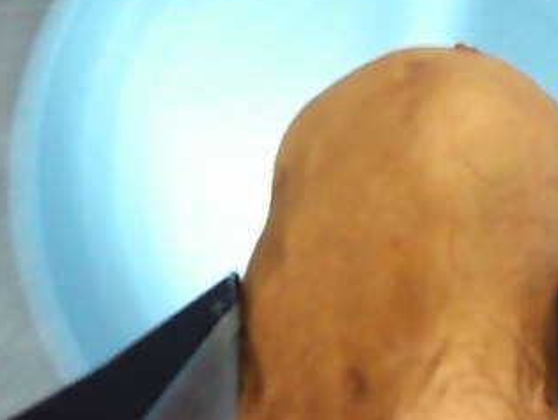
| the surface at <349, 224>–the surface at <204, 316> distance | 0.9 in |
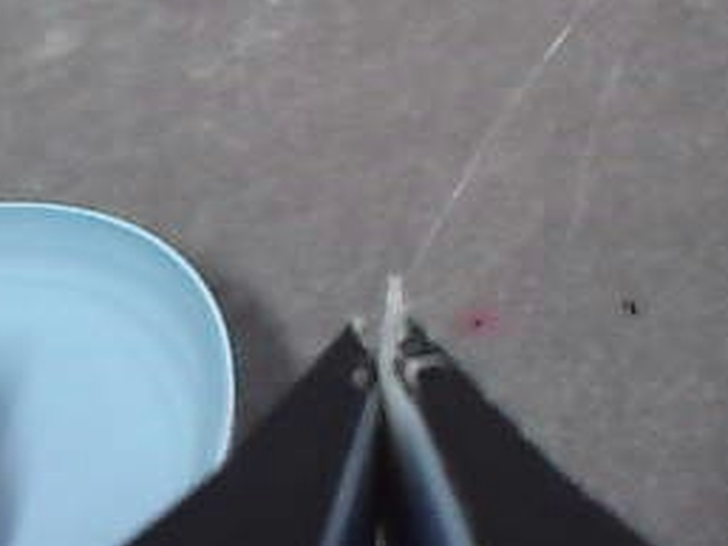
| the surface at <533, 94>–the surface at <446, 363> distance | 10.8 in |
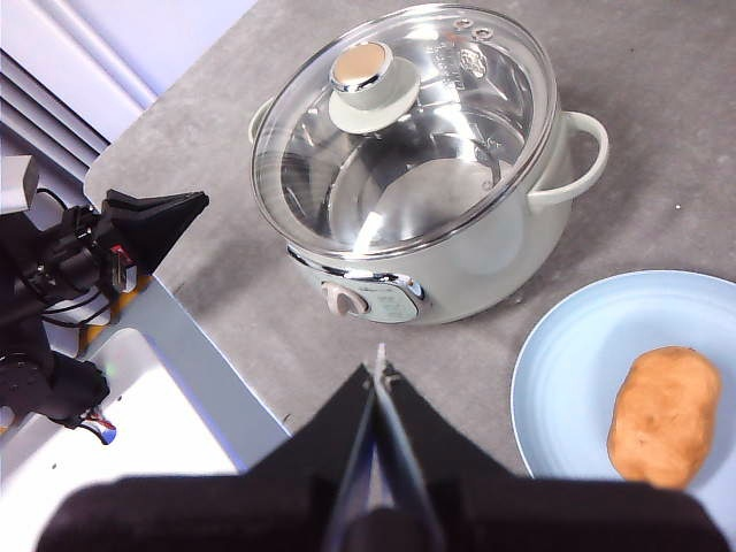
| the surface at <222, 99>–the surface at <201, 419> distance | 17.5 in |
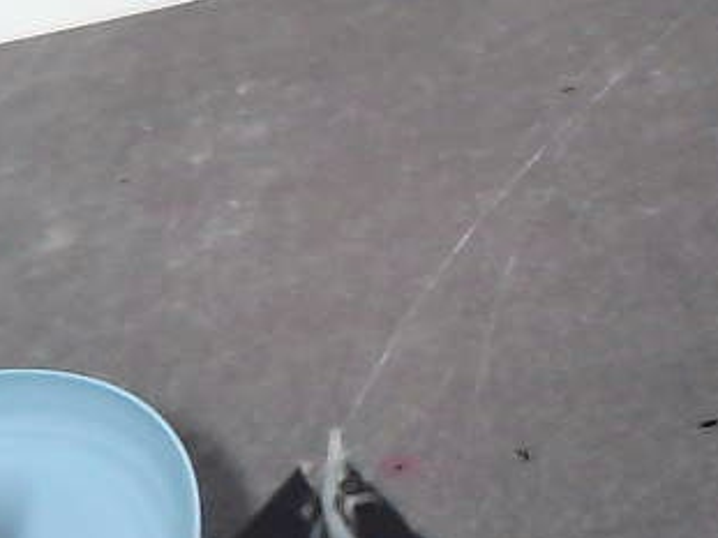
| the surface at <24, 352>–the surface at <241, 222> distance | 4.3 in |
